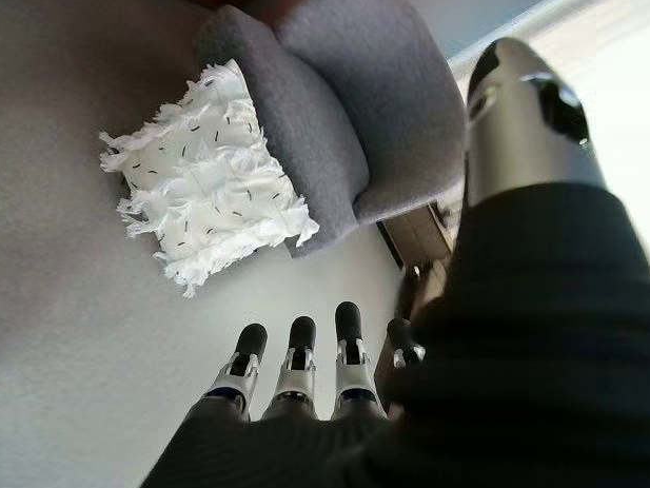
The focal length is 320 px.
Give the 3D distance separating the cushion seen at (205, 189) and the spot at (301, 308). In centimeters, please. 66.2 centimetres.
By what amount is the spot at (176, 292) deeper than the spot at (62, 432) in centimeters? 26.7 centimetres.
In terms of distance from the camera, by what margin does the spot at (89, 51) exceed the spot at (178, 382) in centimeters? 12.6 centimetres.
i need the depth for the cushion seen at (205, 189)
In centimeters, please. 70.3 centimetres.
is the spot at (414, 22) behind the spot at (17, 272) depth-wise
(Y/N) Y.
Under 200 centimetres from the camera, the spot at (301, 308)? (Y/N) Y.
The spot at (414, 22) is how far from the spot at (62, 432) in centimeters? 143.2 centimetres.
